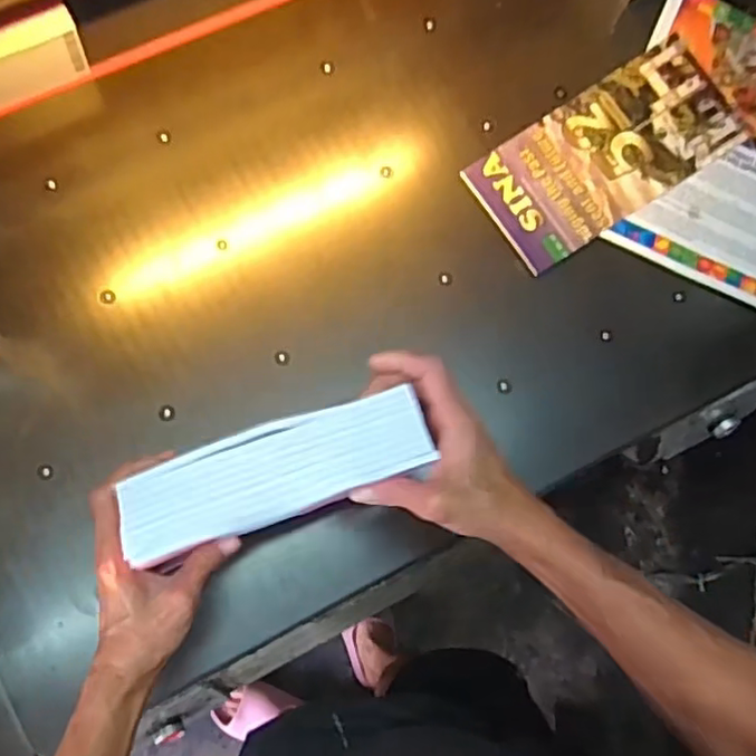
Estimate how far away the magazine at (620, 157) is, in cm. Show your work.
Endpoints: (497, 227), (711, 83)
True span ≈ 25.4 cm
Span in pixels = √((711 − 497)² + (227 − 83)²) = 258 px
Focal length ≈ 680 px
Depth = focal length × true span ÷ span in pixels = 680 × 25.4 ÷ 258 = 66.9 cm
